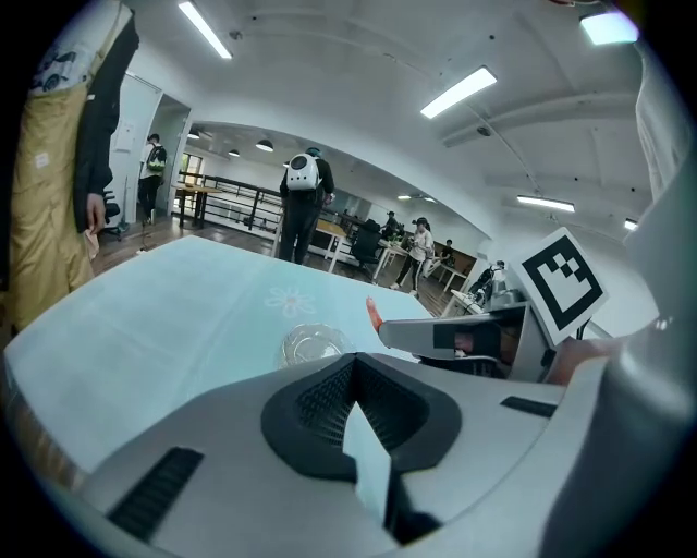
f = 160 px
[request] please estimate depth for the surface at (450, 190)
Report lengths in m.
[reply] ~3.19m
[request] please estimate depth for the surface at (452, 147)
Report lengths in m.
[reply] ~2.70m
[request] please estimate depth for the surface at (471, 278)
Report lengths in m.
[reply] ~4.34m
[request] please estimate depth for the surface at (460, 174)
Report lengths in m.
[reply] ~3.08m
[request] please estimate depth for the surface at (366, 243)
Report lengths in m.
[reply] ~3.06m
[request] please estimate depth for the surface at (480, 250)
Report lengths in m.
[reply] ~4.12m
